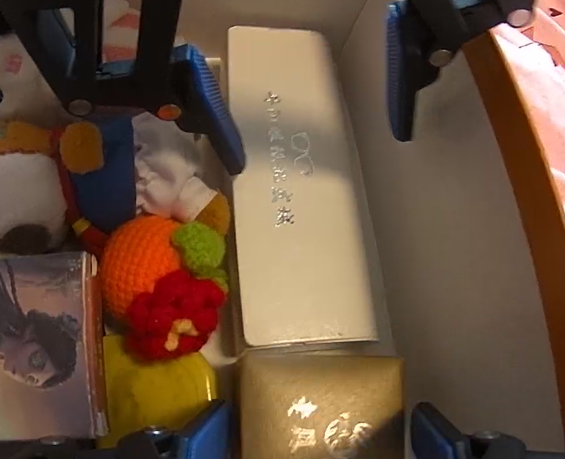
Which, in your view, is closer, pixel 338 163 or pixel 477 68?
pixel 477 68

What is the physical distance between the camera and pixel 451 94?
0.172m

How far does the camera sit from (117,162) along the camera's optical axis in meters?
0.171

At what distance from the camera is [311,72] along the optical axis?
24.2cm

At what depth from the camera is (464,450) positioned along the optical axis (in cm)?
8.9

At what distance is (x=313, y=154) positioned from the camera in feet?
0.727

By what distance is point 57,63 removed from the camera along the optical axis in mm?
137

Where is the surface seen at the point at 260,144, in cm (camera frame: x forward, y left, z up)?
(21.7, 1.1, 3.9)

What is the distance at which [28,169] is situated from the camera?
16.5cm

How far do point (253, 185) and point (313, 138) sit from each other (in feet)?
0.133

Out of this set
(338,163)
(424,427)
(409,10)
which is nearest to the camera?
(424,427)

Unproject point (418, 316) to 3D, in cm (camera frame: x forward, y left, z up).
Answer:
(19.1, -5.7, -3.6)

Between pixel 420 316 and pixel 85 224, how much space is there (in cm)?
14.2

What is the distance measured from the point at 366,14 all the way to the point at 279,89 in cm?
6.6

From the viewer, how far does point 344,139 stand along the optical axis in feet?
0.757

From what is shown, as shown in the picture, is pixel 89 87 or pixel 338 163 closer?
pixel 89 87

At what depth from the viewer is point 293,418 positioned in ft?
0.399

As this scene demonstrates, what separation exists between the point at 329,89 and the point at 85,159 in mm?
130

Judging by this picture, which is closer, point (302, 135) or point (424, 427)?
point (424, 427)

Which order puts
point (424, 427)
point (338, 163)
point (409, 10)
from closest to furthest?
1. point (424, 427)
2. point (409, 10)
3. point (338, 163)

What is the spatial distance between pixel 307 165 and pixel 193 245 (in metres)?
0.072

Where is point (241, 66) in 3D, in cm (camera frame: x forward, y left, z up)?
(23.4, 2.2, 8.5)

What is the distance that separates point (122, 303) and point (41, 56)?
92mm
